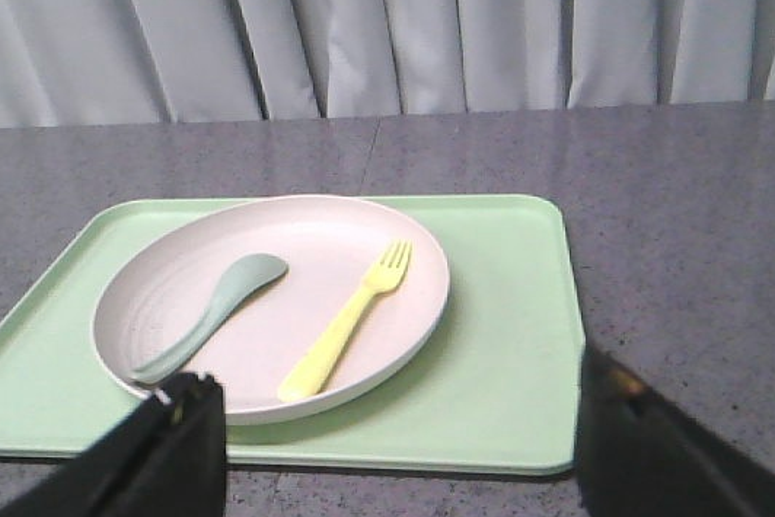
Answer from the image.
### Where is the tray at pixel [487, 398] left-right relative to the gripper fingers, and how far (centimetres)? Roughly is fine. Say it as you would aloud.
right by five centimetres

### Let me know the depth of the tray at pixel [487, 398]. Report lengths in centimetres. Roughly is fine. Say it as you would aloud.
forty centimetres

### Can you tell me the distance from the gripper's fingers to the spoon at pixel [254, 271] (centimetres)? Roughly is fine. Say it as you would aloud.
thirty-nine centimetres

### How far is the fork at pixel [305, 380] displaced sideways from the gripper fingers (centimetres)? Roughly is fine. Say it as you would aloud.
left by five centimetres

